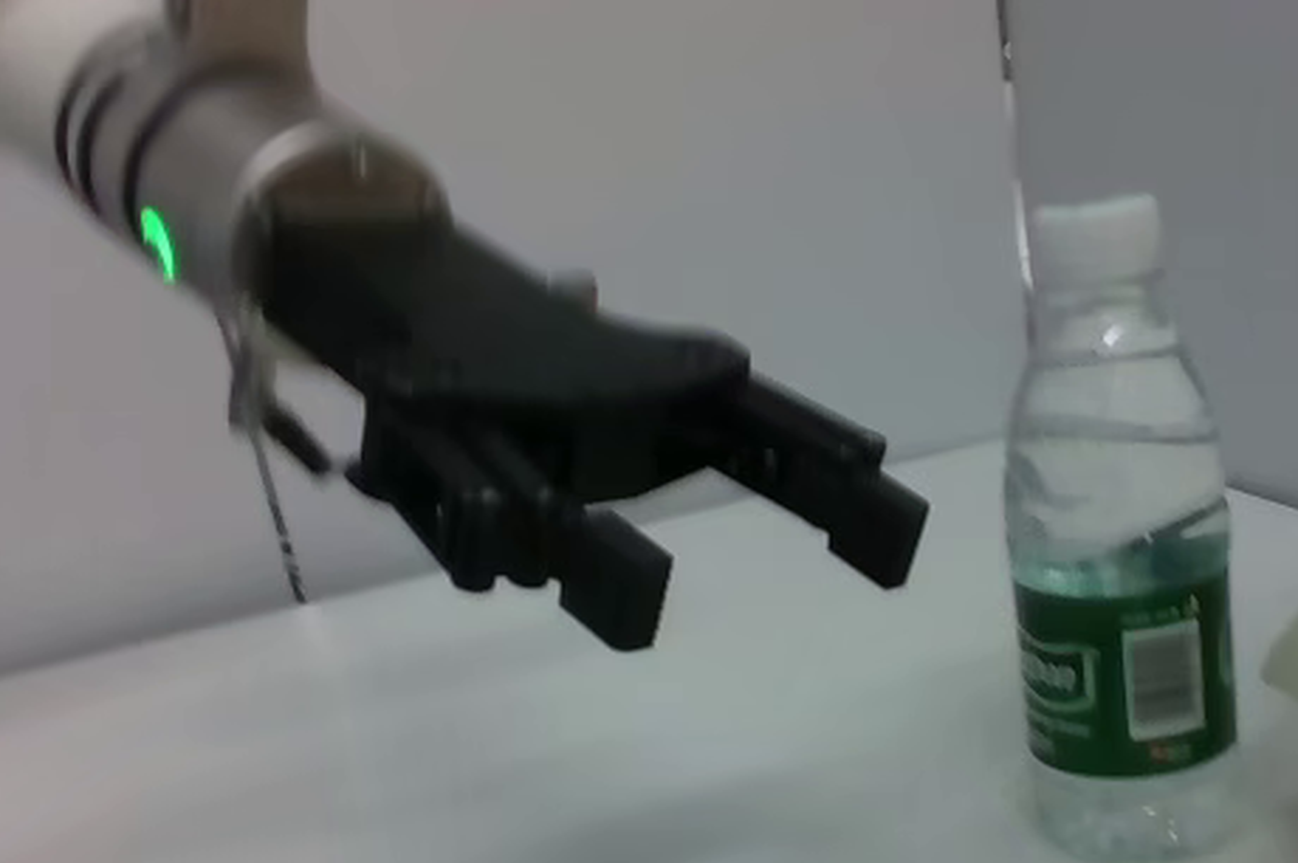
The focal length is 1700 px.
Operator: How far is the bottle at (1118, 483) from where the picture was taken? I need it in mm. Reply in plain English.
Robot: From where the picture was taken, the bottle at (1118, 483) is about 434 mm away.
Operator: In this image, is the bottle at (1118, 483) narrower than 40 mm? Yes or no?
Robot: no
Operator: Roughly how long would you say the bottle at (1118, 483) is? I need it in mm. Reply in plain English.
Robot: The real-world length of the bottle at (1118, 483) comes to approximately 173 mm.
